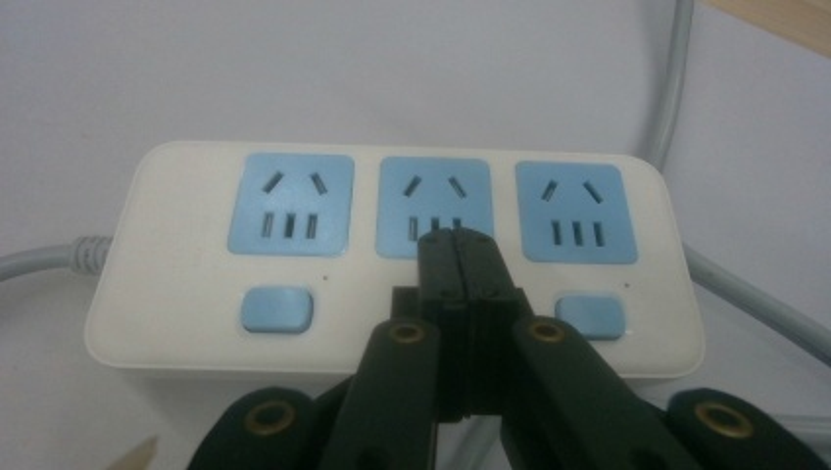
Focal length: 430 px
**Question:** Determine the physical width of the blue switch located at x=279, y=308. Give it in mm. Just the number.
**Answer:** 12

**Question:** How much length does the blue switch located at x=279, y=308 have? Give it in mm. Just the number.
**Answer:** 18

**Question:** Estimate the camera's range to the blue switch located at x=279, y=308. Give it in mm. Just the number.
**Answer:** 111

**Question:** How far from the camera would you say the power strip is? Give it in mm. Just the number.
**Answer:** 118

